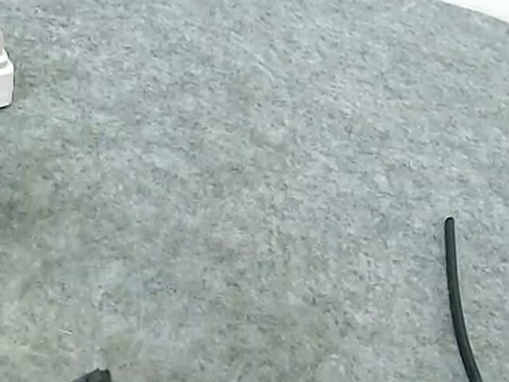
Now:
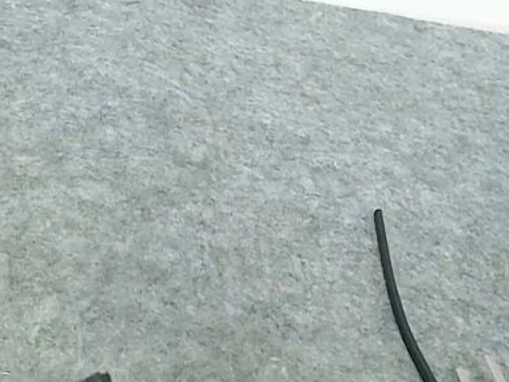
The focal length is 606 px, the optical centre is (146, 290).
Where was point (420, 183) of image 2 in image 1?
[494, 196]
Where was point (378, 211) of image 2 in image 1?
[450, 219]
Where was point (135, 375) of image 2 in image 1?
[193, 353]
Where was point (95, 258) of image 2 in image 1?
[164, 228]
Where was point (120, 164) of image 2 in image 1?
[197, 136]
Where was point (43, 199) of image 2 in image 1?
[118, 161]
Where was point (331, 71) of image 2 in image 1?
[418, 66]
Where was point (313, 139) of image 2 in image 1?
[392, 135]
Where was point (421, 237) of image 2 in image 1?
[489, 251]
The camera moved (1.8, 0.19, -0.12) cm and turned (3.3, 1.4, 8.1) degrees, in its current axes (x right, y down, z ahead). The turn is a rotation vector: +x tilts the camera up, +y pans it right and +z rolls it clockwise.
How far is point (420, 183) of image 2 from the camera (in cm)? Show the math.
In image 1: (494, 196)
Lens distortion: small
Corrected for the turn = (494, 196) rotated by (-3.3, -1.4, -8.1) degrees = (458, 187)
Parallax in x = 458 - 420 = 38 px
Pixels from centre = 458 - 146 = 312 px
Depth = (focal length * move right - pixels from centre * move ahead) / parallax = (606 * 1.8 - 312 * (-0.12)) / 38 = (1090.8 - (-37.44)) / 38 = 1128.24 / 38 = 29.7 cm
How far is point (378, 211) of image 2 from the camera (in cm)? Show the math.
In image 1: (450, 219)
Lens distortion: small
Corrected for the turn = (450, 219) rotated by (-3.3, -1.4, -8.1) degrees = (419, 214)
Parallax in x = 419 - 378 = 41 px
Pixels from centre = 419 - 146 = 273 px
Depth = (focal length * move right - pixels from centre * move ahead) / parallax = (606 * 1.8 - 273 * (-0.12)) / 41 = (1090.8 - (-32.76)) / 41 = 1123.56 / 41 = 27.4 cm
